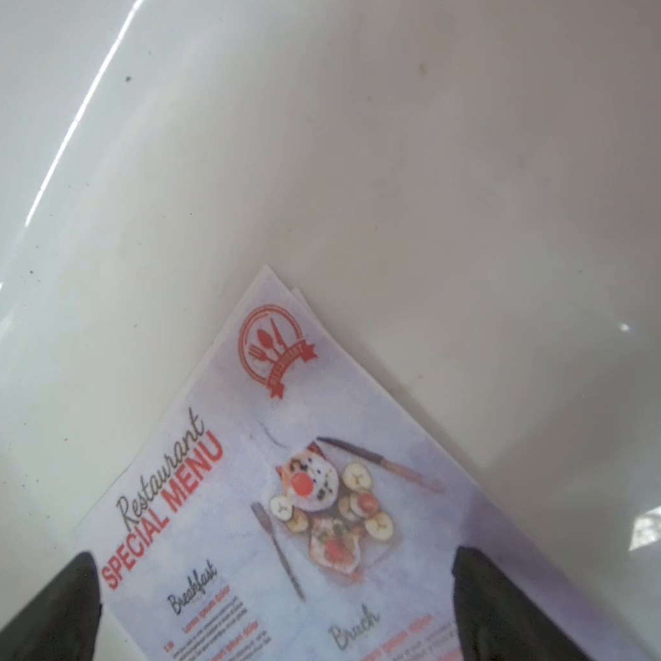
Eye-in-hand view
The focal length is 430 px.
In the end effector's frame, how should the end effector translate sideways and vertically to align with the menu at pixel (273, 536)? Left by 0.3 centimeters / down by 2.1 centimeters.
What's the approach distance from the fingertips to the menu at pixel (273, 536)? About 2.7 centimeters.
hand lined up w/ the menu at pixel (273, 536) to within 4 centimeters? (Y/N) Y.
